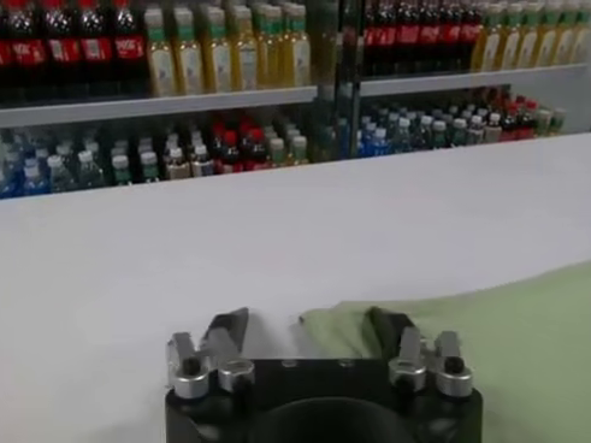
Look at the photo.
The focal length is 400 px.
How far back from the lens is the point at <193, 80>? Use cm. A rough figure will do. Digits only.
102
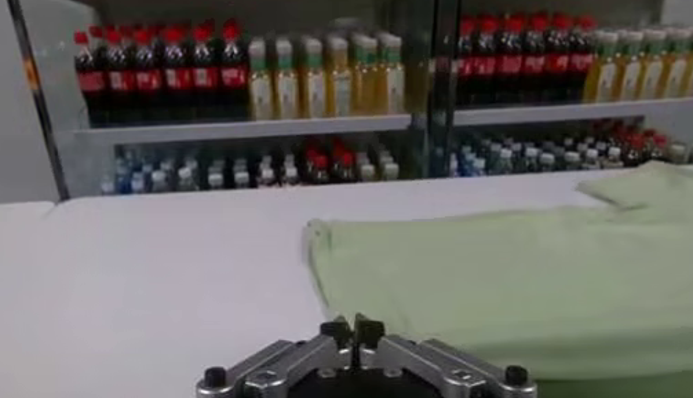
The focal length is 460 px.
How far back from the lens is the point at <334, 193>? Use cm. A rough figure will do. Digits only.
54
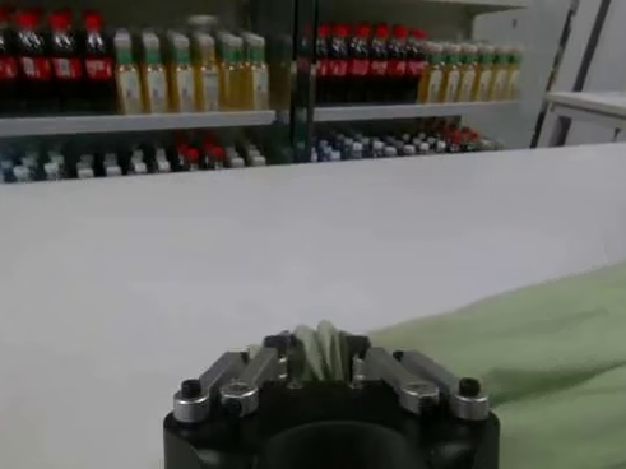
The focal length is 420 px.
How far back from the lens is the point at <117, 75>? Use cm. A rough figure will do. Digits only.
108
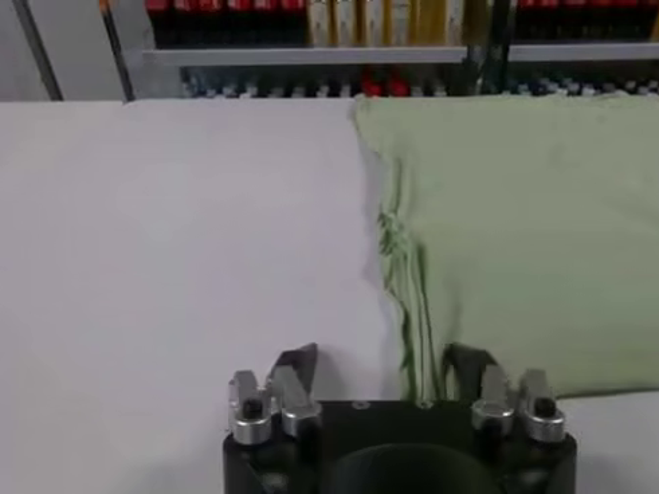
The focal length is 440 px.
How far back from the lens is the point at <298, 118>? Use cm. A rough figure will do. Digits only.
56
